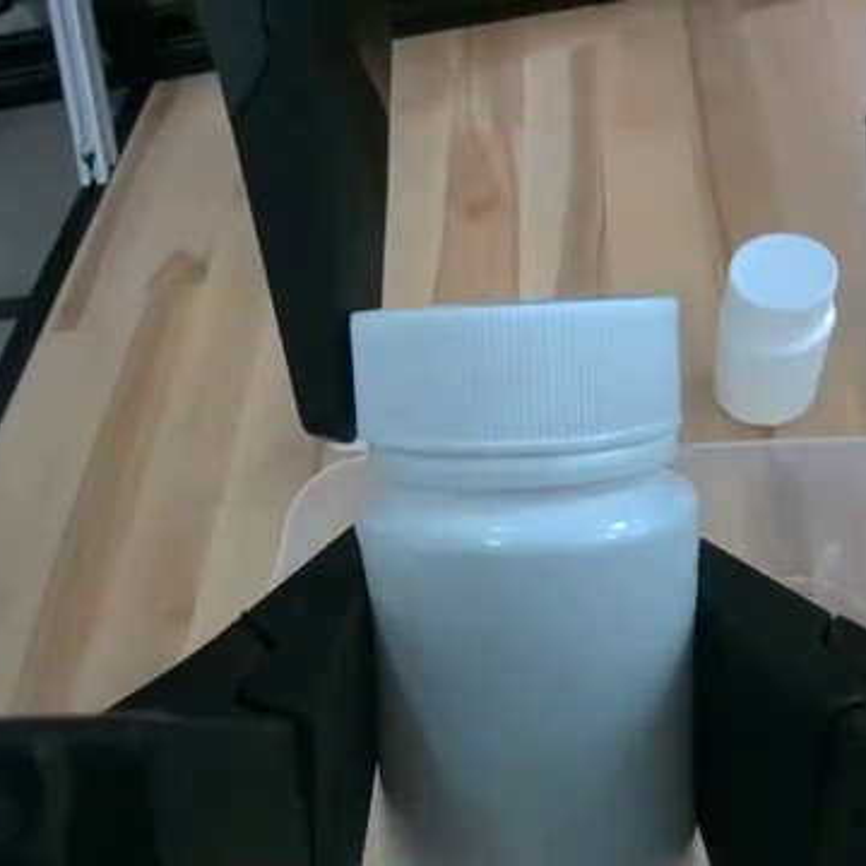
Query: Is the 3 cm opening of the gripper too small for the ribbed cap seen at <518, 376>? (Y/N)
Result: N
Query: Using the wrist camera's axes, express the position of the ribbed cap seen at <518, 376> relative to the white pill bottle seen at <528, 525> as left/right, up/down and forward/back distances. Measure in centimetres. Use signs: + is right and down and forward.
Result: [-0.1, -1.4, -0.1]
